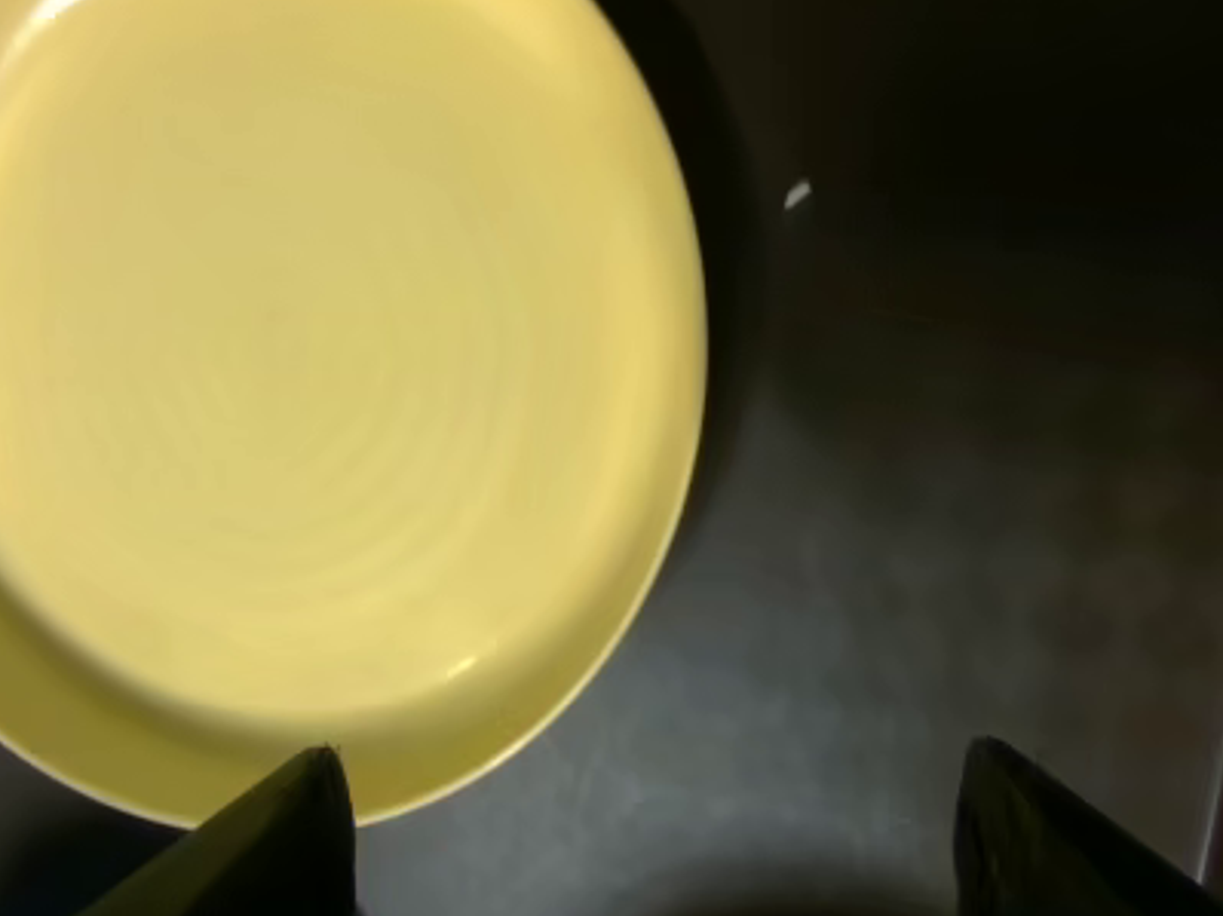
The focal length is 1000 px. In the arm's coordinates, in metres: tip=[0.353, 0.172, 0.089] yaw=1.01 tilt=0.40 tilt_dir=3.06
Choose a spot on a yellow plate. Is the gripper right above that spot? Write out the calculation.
Yellow plate: at (252, 301)
Where the gripper would land: (732, 615)
Offset right in the picture ≈ -0.097 m
Offset up in the picture ≈ 0.060 m
Picture right, in the arm's axes = (cos(yaw), sin(yaw)) = (cos(1.01), sin(1.01)) = (0.532, 0.847)
Picture up, in the arm's axes = (-sin(yaw), cos(yaw)) = (-0.847, 0.532)
Move = offset right · picture right + offset up · picture up = -0.097 · (0.532, 0.847) + 0.060 · (-0.847, 0.532) = (-0.102, -0.050) m
Goal = tip + move = (0.353, 0.172) + (-0.102, -0.050) = (0.251, 0.122) m
Distance to move = √((-0.102)² + (-0.050)²) = 0.114 m
Lined up (within 0.02 m)? 0.114 ≥ 0.02, so no
